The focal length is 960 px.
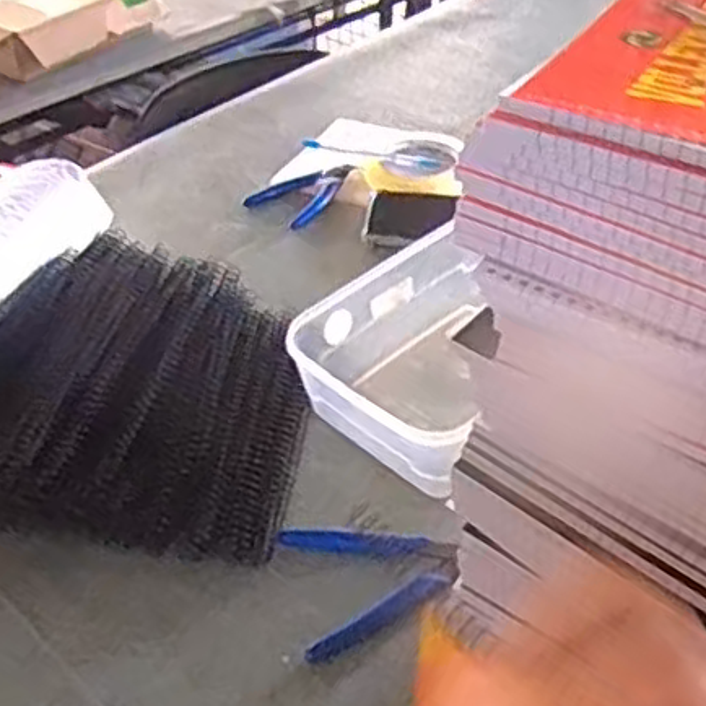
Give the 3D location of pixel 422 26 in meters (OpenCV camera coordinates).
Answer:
(0.092, -0.437, 1.239)

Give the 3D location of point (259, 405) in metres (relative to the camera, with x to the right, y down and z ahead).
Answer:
(-0.065, 0.034, 0.680)

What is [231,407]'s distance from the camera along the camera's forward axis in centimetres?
67.3

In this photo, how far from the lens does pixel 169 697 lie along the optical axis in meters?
0.546

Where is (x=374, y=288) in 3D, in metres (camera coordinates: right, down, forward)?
(0.017, -0.051, 0.719)

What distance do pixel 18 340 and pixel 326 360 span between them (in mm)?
225

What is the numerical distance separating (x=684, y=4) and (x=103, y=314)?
47.3cm

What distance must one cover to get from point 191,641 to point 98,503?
0.114 meters

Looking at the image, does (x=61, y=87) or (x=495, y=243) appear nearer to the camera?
(x=495, y=243)

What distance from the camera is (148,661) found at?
561 mm

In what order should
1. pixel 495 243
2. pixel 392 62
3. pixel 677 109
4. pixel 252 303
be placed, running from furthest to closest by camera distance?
pixel 392 62 → pixel 252 303 → pixel 495 243 → pixel 677 109

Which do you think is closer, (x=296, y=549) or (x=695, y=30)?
(x=695, y=30)

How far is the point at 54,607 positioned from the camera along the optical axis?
59.1 cm

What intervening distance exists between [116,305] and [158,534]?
0.624ft

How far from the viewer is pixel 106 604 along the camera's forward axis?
58.9cm

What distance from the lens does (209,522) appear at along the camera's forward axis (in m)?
0.615

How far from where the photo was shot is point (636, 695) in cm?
22.0

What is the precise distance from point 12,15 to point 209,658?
1421mm

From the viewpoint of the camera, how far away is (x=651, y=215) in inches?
11.87

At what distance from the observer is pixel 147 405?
2.163 ft

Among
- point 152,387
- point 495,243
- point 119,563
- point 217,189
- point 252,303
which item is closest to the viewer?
point 495,243

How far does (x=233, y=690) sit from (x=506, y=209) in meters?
0.331
